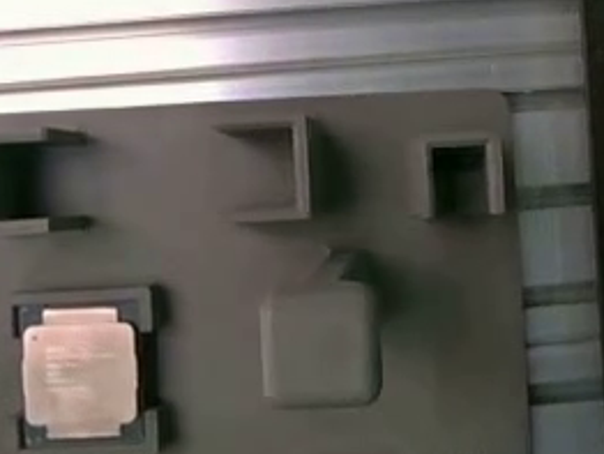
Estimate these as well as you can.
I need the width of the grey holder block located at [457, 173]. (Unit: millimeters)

about 33 mm

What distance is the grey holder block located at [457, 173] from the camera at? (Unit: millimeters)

about 355 mm

